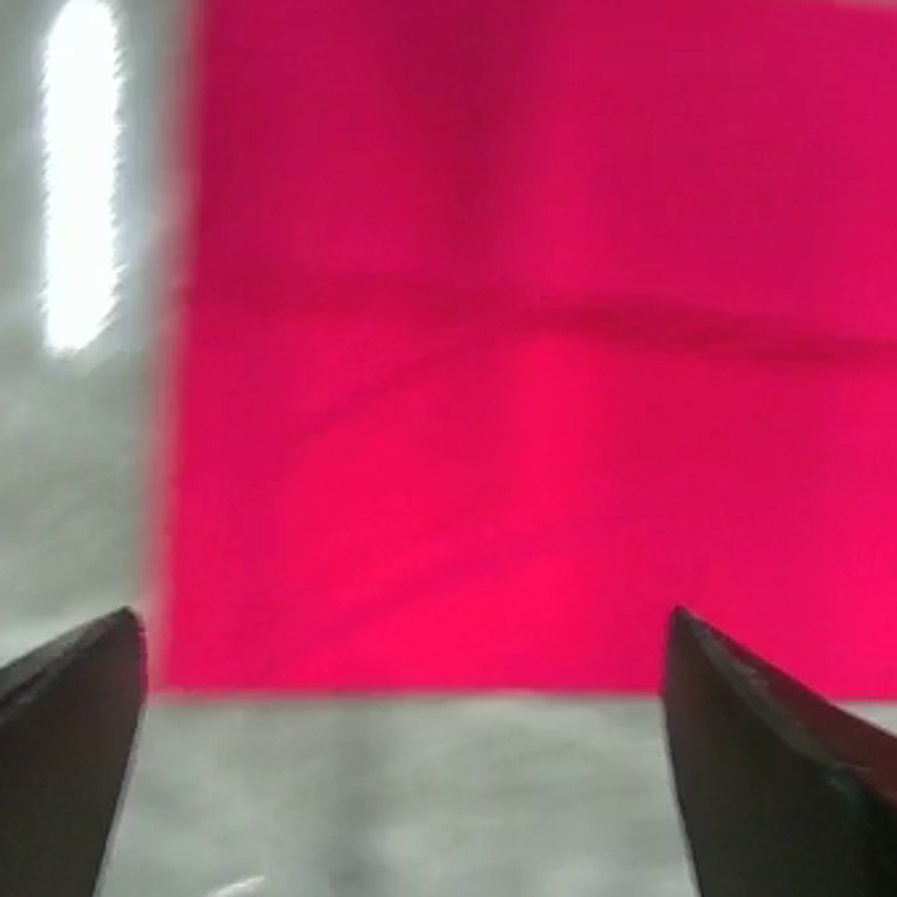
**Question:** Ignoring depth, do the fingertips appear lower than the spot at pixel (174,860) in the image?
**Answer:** No.

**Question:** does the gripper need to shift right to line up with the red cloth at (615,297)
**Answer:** yes

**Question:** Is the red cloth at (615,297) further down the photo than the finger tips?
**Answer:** No.

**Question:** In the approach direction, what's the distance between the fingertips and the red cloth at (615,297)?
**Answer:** About 171 mm, forward only.

